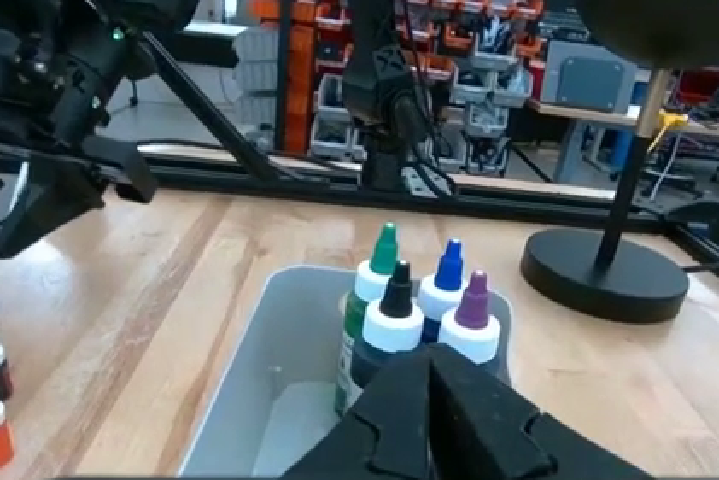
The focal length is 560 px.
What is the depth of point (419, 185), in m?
0.694
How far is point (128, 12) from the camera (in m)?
0.429
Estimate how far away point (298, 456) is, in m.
0.299
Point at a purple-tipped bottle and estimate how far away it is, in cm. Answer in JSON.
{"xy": [468, 335], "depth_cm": 24.7}
